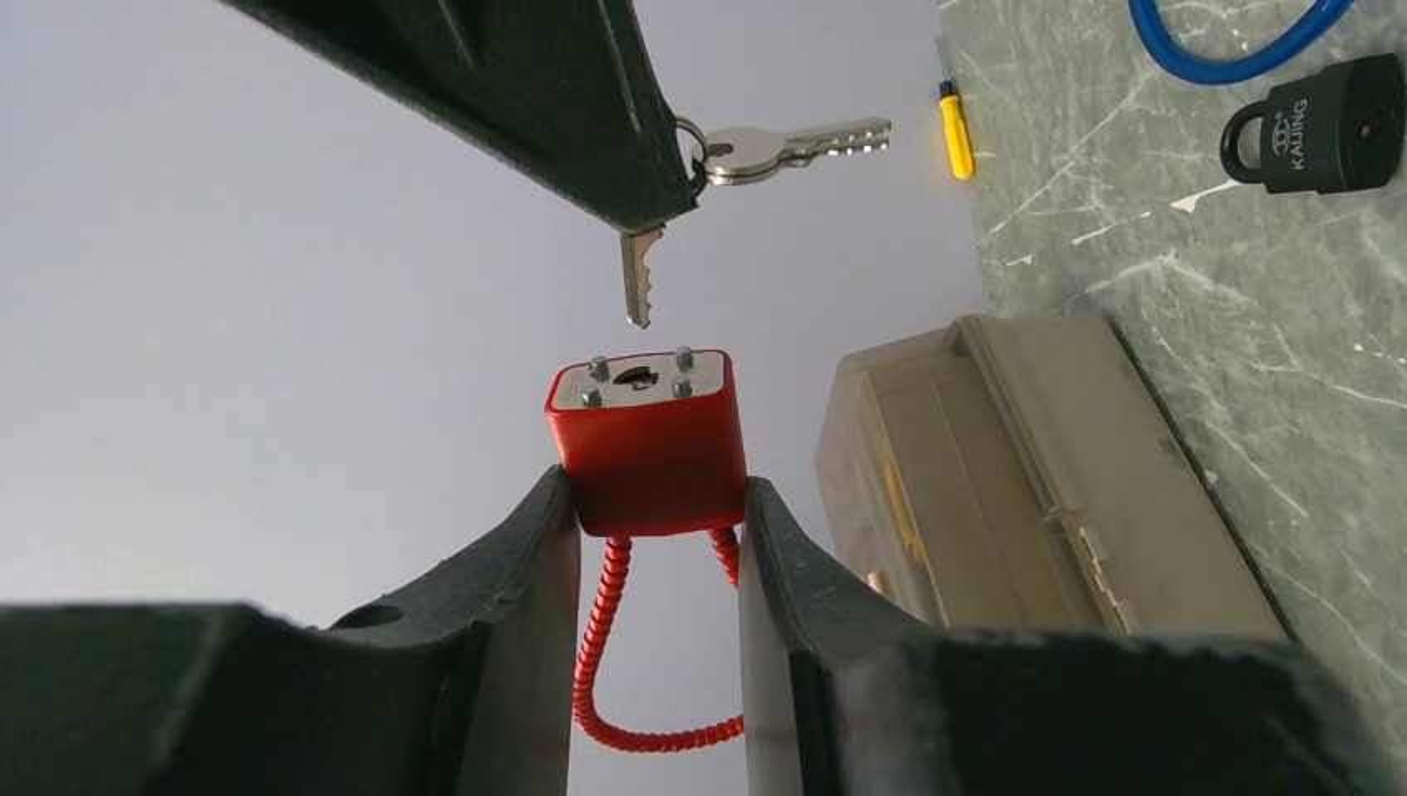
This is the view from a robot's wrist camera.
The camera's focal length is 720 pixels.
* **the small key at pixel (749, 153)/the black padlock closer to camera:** the small key
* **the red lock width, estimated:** 3.2cm
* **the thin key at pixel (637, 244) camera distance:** 12.0cm
